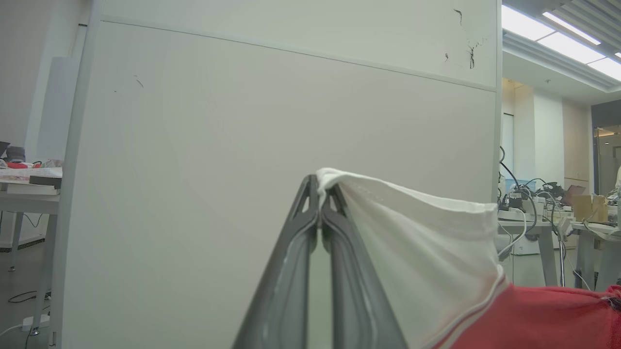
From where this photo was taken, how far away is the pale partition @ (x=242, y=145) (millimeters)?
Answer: The depth is 638 millimeters.
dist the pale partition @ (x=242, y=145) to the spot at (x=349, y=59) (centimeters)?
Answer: approx 41.3 centimeters
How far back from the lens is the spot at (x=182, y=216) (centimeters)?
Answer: Somewhere near 59.3 centimeters.
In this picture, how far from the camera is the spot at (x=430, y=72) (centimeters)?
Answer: About 78.6 centimeters.
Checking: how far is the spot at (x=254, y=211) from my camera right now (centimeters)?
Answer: Roughly 63.3 centimeters from the viewpoint.
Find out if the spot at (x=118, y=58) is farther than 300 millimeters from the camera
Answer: Yes
